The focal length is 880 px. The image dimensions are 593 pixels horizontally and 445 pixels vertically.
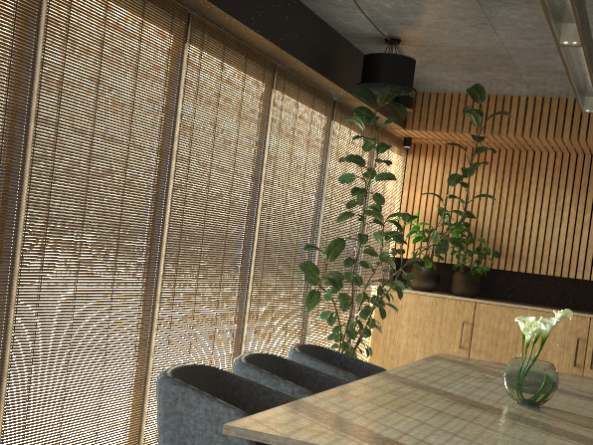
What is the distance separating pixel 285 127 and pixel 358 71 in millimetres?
1257

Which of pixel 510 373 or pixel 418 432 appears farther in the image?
pixel 510 373

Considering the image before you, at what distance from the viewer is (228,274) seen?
6718mm

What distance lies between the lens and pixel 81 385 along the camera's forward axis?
5027 millimetres

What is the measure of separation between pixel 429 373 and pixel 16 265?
8.78 ft

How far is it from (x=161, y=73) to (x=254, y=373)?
1.96m

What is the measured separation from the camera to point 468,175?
26.9 ft

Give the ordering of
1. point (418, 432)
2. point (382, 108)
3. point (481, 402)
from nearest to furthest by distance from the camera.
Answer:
point (418, 432)
point (481, 402)
point (382, 108)

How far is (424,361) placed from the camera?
6.26m

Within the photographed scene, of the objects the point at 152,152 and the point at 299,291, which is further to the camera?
the point at 299,291

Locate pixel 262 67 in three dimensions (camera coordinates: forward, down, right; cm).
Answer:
(692, -120, -27)

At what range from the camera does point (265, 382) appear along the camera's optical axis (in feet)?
16.6

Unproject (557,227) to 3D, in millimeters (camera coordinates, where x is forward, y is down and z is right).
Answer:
(10450, 66, 3038)

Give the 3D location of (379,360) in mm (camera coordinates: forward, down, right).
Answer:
(10481, 1649, 989)

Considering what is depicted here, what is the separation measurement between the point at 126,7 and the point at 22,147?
120 cm

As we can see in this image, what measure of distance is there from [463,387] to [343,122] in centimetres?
418

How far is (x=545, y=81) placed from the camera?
28.7ft

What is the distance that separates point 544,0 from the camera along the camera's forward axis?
4177 mm

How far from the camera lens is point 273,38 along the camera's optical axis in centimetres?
647

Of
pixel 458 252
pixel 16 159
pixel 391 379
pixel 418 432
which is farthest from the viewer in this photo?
pixel 458 252

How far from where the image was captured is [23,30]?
14.1ft

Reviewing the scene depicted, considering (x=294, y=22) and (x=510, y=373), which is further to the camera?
(x=294, y=22)

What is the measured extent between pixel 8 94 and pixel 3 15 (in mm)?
413
